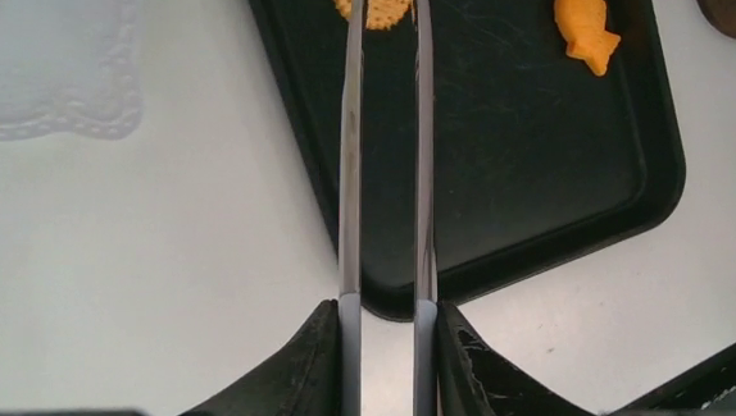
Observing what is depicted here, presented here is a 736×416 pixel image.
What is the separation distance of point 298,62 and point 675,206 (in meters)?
0.264

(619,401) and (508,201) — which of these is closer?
(508,201)

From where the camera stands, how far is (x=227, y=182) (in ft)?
1.085

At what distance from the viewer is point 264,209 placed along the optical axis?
0.335 m

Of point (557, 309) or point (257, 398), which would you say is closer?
point (257, 398)

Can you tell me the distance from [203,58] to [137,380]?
0.633 ft

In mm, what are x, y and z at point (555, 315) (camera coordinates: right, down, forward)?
(132, 75, 375)

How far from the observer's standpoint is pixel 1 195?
1.014 ft

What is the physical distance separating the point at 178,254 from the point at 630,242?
30.2 cm

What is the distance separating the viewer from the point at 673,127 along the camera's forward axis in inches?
14.07

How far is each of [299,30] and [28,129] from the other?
15.5 centimetres

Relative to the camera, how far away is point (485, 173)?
0.359 m

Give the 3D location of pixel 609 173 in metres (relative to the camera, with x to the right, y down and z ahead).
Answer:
(0.168, -0.024, 0.376)

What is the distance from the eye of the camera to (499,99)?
1.174 ft

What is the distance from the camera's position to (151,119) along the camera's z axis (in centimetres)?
32.1

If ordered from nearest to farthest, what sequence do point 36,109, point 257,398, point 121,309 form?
point 257,398 < point 36,109 < point 121,309

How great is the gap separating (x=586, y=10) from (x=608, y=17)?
31 mm

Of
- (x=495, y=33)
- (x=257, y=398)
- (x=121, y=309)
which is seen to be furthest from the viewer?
(x=495, y=33)

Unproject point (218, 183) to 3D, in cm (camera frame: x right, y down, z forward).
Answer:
(-8.7, -1.4, 33.0)

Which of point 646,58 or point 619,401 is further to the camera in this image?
point 619,401

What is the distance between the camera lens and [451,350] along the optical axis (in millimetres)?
104

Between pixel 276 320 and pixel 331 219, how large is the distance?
2.95 inches

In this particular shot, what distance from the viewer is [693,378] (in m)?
0.401
